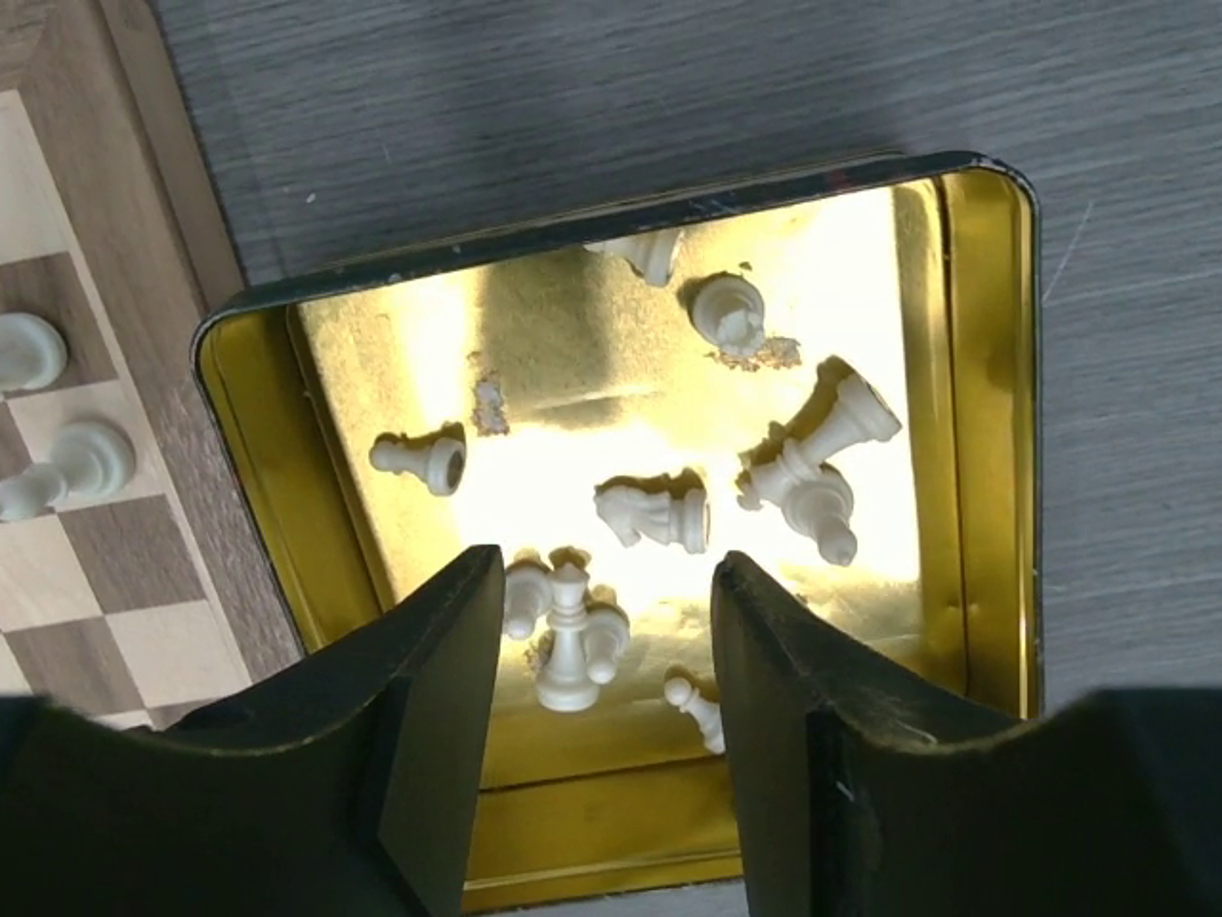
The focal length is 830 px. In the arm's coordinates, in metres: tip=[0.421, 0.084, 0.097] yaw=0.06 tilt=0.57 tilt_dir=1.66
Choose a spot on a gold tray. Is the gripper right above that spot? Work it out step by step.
Gold tray: at (879, 243)
Spot straight below the gripper: (611, 446)
Offset right in the picture ≈ 0.066 m
Offset up in the picture ≈ 0.053 m
Picture right, in the arm's axes = (cos(yaw), sin(yaw)) = (cos(0.06), sin(0.06)) = (0.998, 0.060)
Picture up, in the arm's axes = (-sin(yaw), cos(yaw)) = (-0.060, 0.998)
Move = offset right × picture right + offset up × picture up = 0.066 × (0.998, 0.060) + 0.053 × (-0.060, 0.998) = (0.063, 0.057) m
New position = tip + move = (0.421, 0.084) + (0.063, 0.057) = (0.484, 0.141) m
Length of the move = √(0.063² + 0.057²) = 0.085 m
Lined up (within 0.02 m)? 0.085 ≥ 0.02, so no
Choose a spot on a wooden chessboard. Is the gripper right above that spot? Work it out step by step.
Wooden chessboard: at (102, 606)
Spot straight below the gripper: (611, 446)
Offset right in the picture ≈ -0.137 m
Offset up in the picture ≈ -0.041 m
Picture right, in the arm's axes = (cos(yaw), sin(yaw)) = (cos(0.06), sin(0.06)) = (0.998, 0.060)
Picture up, in the arm's axes = (-sin(yaw), cos(yaw)) = (-0.060, 0.998)
Move = offset right × picture right + offset up × picture up = -0.137 × (0.998, 0.060) + (-0.041) × (-0.060, 0.998) = (-0.134, -0.049) m
New position = tip + move = (0.421, 0.084) + (-0.134, -0.049) = (0.287, 0.035) m
Length of the move = √((-0.134)² + (-0.049)²) = 0.143 m
Lined up (within 0.02 m)? 0.143 ≥ 0.02, so no
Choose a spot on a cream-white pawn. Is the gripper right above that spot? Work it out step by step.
Cream-white pawn: at (84, 472)
Spot straight below the gripper: (611, 446)
Offset right in the picture ≈ -0.125 m
Offset up in the picture ≈ 0.002 m
Picture right, in the arm's axes = (cos(yaw), sin(yaw)) = (cos(0.06), sin(0.06)) = (0.998, 0.060)
Picture up, in the arm's axes = (-sin(yaw), cos(yaw)) = (-0.060, 0.998)
Move = offset right × picture right + offset up × picture up = -0.125 × (0.998, 0.060) + 0.002 × (-0.060, 0.998) = (-0.125, -0.006) m
New position = tip + move = (0.421, 0.084) + (-0.125, -0.006) = (0.296, 0.078) m
Length of the move = √((-0.125)² + (-0.006)²) = 0.125 m
Lined up (within 0.02 m)? 0.125 ≥ 0.02, so no
